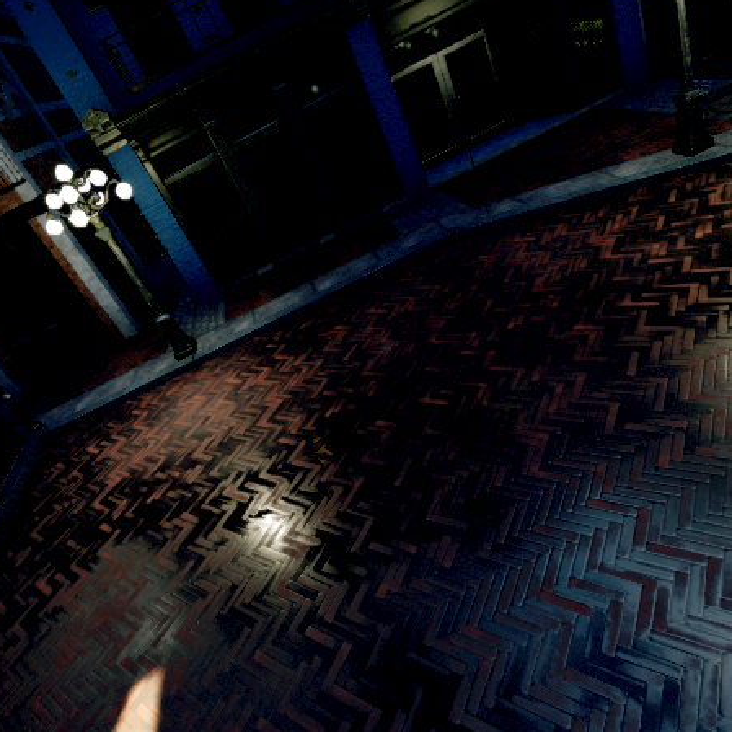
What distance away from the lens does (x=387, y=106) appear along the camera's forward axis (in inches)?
389

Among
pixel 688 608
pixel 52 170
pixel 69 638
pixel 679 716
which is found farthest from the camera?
pixel 52 170

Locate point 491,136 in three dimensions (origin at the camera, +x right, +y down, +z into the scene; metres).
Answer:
(2.81, -5.30, 11.81)

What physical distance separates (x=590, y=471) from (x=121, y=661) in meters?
4.53

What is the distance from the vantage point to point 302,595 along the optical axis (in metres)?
4.75

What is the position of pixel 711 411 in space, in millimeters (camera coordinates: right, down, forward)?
(2837, 347, 4696)

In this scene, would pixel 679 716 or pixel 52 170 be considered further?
pixel 52 170

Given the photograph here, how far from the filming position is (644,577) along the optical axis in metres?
3.90

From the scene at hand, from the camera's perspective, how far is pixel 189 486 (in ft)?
21.3

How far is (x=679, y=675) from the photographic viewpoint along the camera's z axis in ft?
11.3

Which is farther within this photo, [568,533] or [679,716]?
[568,533]

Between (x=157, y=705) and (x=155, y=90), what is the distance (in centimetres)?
940

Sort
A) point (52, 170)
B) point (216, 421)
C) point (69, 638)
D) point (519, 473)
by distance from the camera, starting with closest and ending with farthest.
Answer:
point (519, 473)
point (69, 638)
point (216, 421)
point (52, 170)

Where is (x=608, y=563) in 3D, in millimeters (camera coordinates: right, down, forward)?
(1699, 1379, 4061)

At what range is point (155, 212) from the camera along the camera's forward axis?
32.1 feet

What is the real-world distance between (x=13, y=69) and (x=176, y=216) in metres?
6.21

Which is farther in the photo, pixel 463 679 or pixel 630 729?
pixel 463 679

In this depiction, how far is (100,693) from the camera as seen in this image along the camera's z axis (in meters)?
4.72

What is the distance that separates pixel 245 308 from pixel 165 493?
4302 millimetres

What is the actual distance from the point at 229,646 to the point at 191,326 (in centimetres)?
684

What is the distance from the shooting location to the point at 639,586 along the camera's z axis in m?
3.88

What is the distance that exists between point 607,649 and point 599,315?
359cm

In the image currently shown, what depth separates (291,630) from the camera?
4534 millimetres
